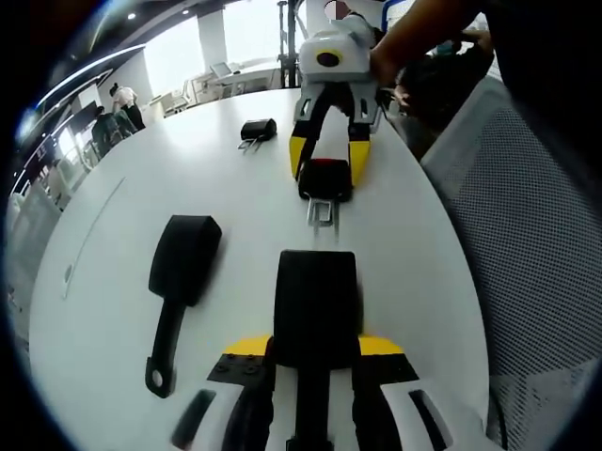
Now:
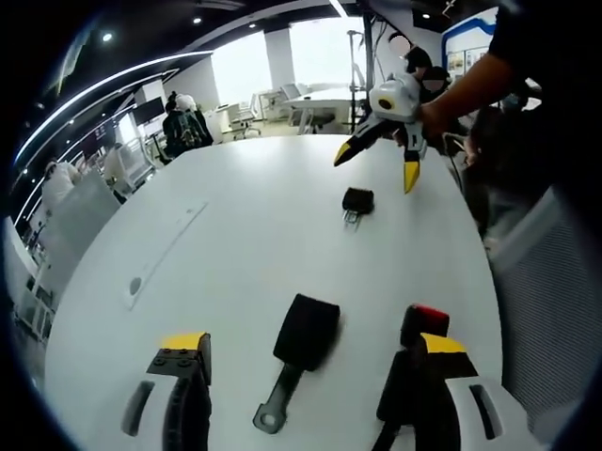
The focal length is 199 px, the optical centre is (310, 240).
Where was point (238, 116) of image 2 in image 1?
[171, 104]
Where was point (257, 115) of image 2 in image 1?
[190, 100]
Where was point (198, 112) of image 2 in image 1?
[133, 107]
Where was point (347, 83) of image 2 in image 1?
[276, 55]
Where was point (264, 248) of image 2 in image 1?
[162, 195]
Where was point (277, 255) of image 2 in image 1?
[171, 197]
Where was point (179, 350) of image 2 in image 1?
on the gripper
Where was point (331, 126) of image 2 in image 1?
hidden
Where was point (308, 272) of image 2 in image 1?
[196, 203]
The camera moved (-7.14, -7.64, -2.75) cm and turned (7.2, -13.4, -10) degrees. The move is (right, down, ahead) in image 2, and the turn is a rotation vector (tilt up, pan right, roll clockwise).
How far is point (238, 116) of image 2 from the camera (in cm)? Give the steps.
Same point in image 1: (171, 104)
Lens distortion: too large to triangulate
Depth by eye ≈ 373.0 cm
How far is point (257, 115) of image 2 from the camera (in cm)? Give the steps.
Same point in image 1: (190, 100)
Lens distortion: too large to triangulate
Depth by eye ≈ 398.0 cm
